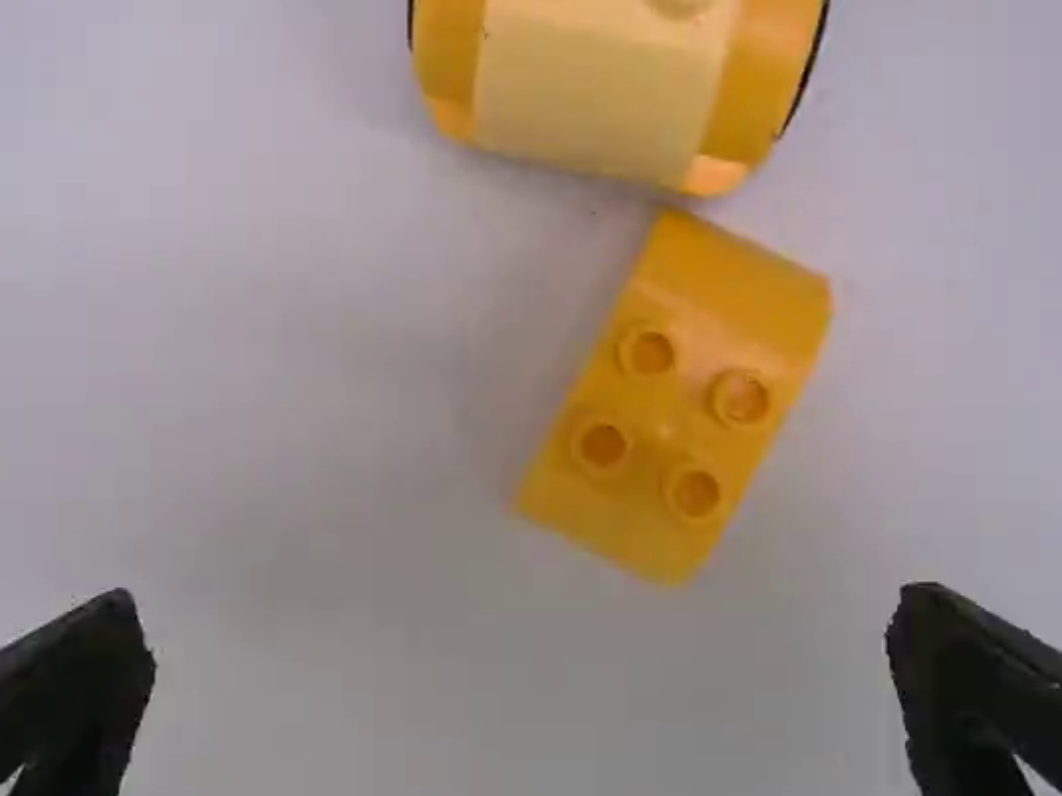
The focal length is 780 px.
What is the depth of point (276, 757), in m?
0.161
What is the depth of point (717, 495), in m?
0.123
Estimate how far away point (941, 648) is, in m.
0.083
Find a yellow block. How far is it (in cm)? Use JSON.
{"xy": [691, 380], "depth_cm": 12.1}
